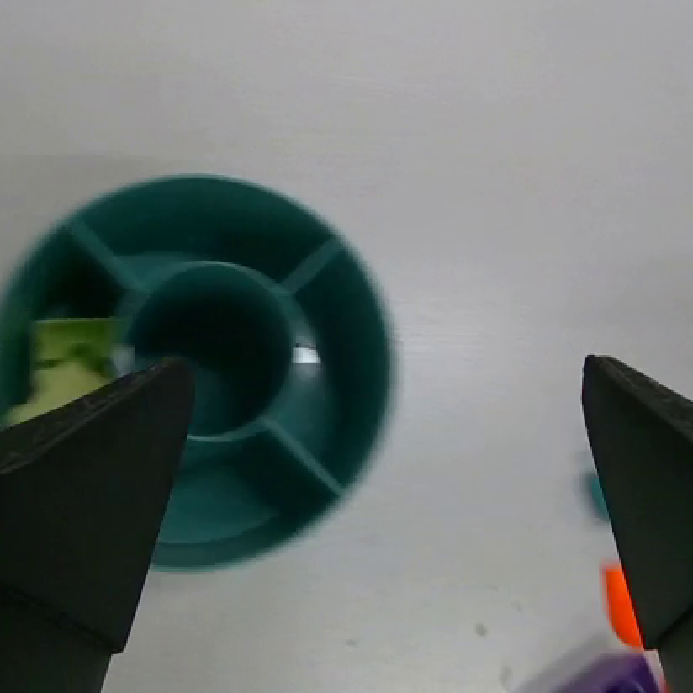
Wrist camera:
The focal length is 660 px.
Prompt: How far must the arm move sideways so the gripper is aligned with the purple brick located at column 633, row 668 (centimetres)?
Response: right 12.7 cm

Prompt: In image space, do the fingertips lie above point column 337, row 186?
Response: no

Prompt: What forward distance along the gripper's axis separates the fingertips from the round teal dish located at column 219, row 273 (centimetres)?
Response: ~7.7 cm

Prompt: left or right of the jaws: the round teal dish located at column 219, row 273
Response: left

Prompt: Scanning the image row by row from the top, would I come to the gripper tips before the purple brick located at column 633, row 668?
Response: yes

